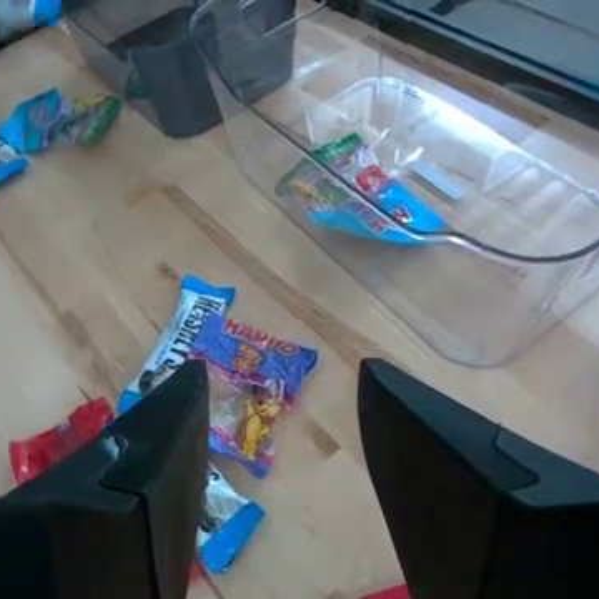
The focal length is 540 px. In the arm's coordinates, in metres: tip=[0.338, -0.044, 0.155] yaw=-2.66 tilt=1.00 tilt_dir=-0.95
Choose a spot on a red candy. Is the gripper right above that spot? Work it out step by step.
Red candy: at (35, 451)
Spot straight below the gripper: (346, 550)
Offset right in the image ≈ -0.159 m
Offset up in the image ≈ 0.052 m
Image right, in the arm's axes = (cos(yaw), sin(yaw)) = (cos(-2.66), sin(-2.66)) = (-0.886, -0.463)
Image up, in the arm's axes = (-sin(yaw), cos(yaw)) = (0.463, -0.886)
Move = offset right × image right + offset up × image up = -0.159 × (-0.886, -0.463) + 0.052 × (0.463, -0.886) = (0.165, 0.028) m
New position = tip + move = (0.338, -0.044) + (0.165, 0.028) = (0.503, -0.016) m
Distance to move = √(0.165² + 0.028²) = 0.167 m
Lined up (within 0.02 m)? 0.167 ≥ 0.02, so no
